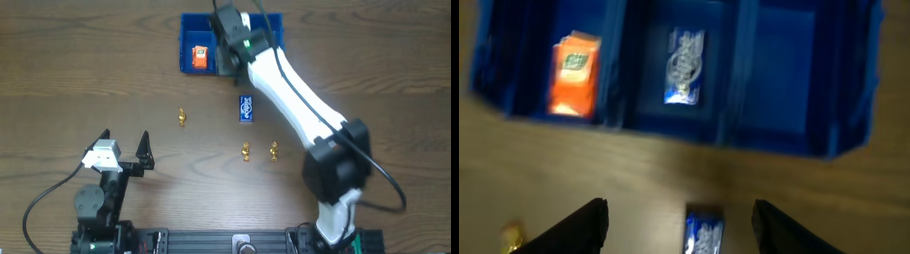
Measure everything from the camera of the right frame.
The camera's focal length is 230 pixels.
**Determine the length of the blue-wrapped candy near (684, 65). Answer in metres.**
approximately 0.074 metres

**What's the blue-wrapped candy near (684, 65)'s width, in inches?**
approximately 1.3 inches

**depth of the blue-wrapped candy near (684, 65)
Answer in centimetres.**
approximately 22.1 centimetres

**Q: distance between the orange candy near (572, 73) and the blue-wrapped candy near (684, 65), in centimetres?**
approximately 10.0 centimetres

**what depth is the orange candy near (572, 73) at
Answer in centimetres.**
approximately 19.9 centimetres

